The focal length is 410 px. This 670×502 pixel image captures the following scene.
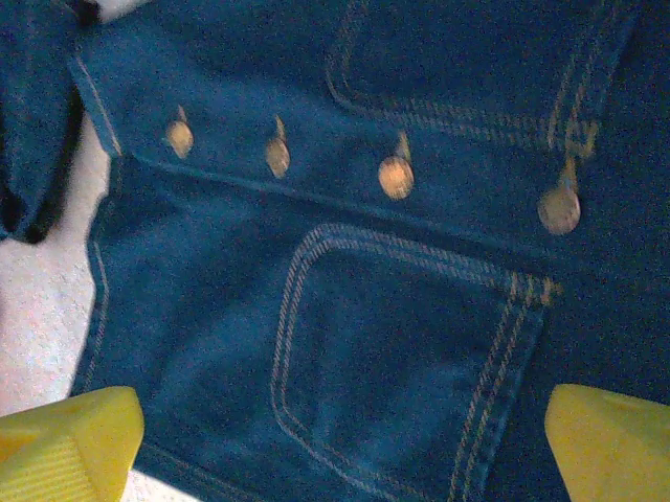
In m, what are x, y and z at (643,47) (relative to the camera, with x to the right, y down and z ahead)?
(0.115, -0.078, 0.152)

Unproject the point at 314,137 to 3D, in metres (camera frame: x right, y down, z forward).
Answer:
(-0.012, -0.064, 0.224)

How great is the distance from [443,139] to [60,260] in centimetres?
35.6

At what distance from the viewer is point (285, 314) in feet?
0.78

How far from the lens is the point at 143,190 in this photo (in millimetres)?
294

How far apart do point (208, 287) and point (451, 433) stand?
6.66 inches

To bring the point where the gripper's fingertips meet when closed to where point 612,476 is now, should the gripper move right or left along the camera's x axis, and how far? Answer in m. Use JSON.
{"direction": "right", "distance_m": 0.048}

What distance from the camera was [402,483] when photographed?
20.3 centimetres

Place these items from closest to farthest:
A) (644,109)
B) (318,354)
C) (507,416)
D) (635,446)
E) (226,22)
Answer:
(635,446), (644,109), (507,416), (318,354), (226,22)

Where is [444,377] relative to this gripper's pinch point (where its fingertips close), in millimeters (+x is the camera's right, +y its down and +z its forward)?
(49, 23, 99)

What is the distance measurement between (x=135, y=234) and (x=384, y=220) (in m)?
0.19

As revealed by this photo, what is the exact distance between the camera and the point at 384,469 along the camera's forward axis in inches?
8.15

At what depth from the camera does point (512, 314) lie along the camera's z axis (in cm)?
17.9

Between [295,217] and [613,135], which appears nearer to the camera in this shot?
[613,135]

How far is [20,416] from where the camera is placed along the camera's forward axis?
76 millimetres

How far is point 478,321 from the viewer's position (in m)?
0.18

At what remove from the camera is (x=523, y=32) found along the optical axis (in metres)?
0.17

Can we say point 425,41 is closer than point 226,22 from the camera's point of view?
Yes

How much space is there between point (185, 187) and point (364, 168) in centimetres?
13.2

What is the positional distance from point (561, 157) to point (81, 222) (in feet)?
1.20

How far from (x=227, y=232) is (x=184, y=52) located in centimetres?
11.8

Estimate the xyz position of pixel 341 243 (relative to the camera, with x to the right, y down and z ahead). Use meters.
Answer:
(0.003, -0.006, 0.218)

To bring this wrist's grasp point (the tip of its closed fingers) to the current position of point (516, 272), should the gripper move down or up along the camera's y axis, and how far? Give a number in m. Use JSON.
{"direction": "up", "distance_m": 0.027}

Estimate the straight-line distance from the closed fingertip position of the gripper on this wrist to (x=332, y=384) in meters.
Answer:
0.13

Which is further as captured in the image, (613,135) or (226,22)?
(226,22)

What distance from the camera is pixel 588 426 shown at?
0.08 meters

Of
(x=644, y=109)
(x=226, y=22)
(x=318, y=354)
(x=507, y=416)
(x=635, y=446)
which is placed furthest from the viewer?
(x=226, y=22)
